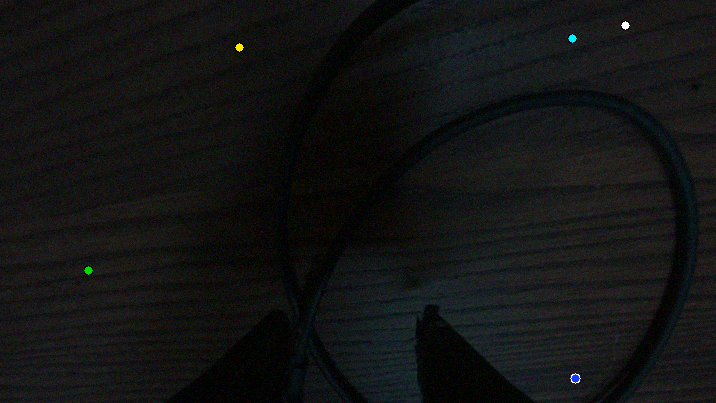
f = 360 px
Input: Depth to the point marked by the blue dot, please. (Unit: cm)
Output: approximately 11.7 cm
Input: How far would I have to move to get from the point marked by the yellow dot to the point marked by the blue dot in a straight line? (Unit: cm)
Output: approximately 14.2 cm
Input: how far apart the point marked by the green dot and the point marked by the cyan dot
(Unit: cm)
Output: approximately 15.1 cm
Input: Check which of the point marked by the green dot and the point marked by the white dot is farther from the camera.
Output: the point marked by the green dot
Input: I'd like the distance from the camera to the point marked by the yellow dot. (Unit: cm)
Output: approximately 9.2 cm
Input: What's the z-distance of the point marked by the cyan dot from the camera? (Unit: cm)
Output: approximately 8.9 cm
